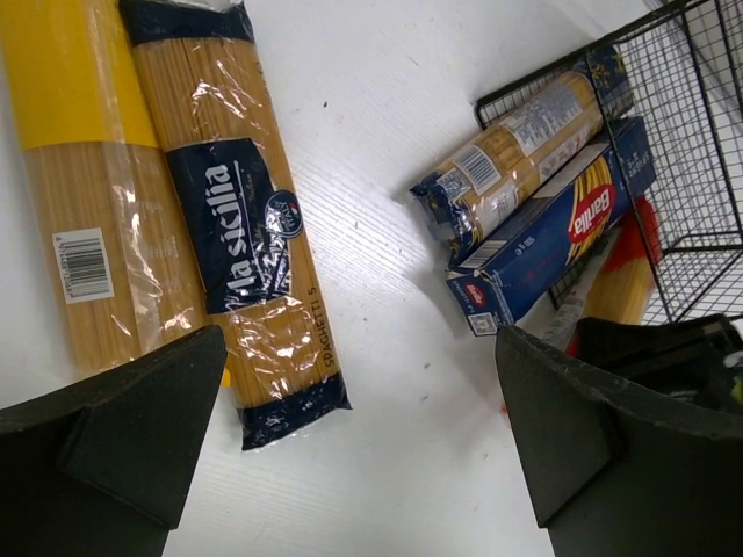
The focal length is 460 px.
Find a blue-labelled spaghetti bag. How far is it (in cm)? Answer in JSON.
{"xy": [194, 52], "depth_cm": 26.2}
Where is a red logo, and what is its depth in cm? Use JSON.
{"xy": [594, 208], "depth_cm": 39.2}
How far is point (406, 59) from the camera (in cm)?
36.6
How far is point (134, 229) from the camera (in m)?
0.249
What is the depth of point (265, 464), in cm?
31.7
